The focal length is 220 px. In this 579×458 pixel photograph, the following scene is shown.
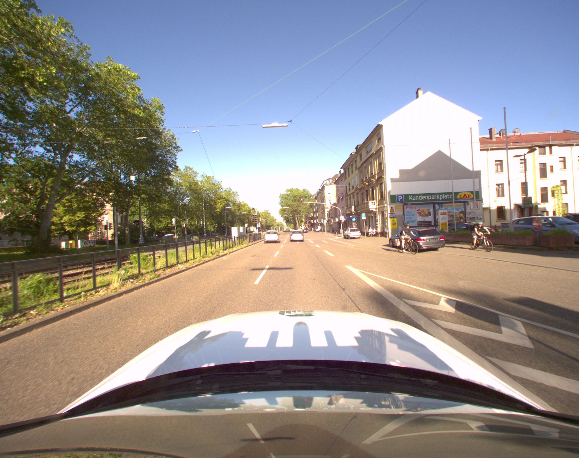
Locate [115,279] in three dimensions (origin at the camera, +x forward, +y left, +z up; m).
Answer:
(6.26, 5.15, -1.48)

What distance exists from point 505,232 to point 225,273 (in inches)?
598

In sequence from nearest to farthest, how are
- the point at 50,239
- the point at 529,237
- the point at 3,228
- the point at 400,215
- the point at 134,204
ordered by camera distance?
the point at 529,237
the point at 50,239
the point at 400,215
the point at 134,204
the point at 3,228

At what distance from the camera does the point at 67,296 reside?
4.68m

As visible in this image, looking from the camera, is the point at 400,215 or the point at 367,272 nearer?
the point at 367,272

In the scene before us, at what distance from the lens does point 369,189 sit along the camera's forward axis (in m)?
32.0

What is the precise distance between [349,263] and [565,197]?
43766 millimetres

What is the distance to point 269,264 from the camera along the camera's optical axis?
30.7 ft

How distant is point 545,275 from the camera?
6564mm

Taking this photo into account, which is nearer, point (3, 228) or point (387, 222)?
point (387, 222)

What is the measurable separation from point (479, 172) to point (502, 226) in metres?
16.6

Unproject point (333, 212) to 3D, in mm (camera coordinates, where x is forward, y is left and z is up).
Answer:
(69944, -12790, 4957)

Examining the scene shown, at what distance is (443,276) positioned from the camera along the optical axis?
6.79m

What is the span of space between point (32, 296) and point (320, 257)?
961 cm

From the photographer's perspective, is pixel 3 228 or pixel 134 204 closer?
pixel 134 204

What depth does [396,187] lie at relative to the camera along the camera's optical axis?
86.8 ft

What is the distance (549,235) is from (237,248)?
57.5 feet

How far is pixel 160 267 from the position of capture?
328 inches

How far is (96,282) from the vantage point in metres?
6.05

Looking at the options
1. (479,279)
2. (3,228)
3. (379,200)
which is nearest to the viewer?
(479,279)

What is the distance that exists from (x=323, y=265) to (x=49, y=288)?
7.87m

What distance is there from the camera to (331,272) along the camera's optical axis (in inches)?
302

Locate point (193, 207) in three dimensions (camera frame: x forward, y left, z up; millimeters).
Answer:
(58782, 27113, 5446)
